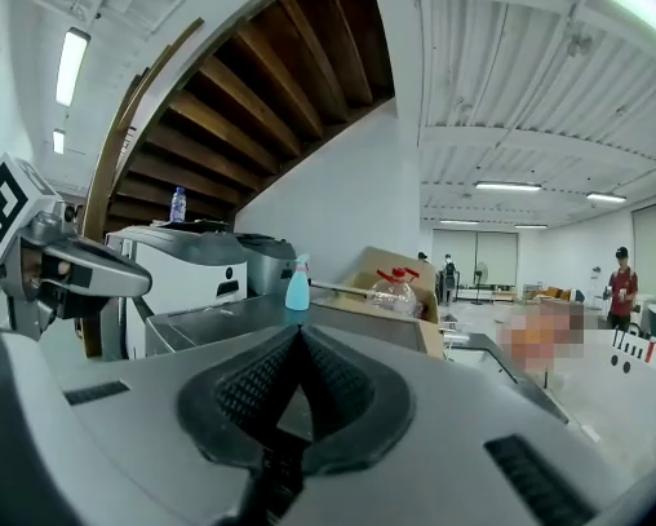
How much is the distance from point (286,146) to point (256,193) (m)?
0.603 metres
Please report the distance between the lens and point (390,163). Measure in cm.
161.0 centimetres
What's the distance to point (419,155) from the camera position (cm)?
264.5 centimetres
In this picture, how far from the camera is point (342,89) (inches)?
49.4 inches
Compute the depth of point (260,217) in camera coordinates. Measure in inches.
74.3 inches
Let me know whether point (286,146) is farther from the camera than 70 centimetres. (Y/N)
Y
